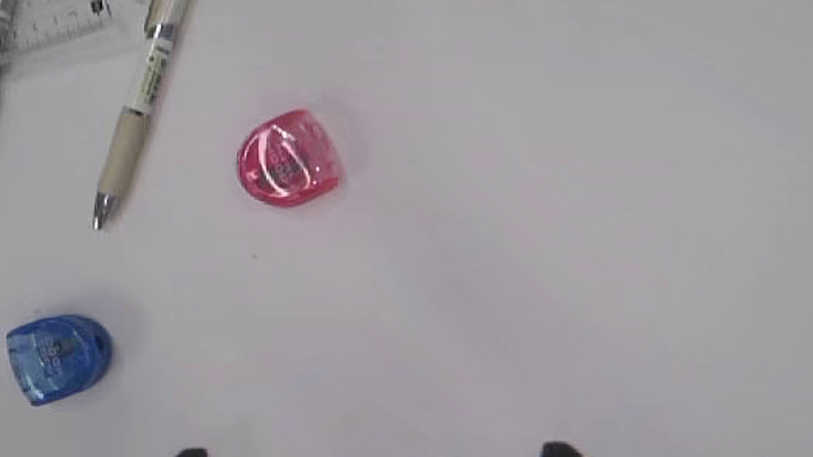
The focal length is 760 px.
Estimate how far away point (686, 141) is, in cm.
32.5
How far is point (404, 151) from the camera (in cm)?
33.4
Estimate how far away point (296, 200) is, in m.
0.323
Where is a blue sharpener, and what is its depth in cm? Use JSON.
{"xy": [59, 353], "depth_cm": 33.1}
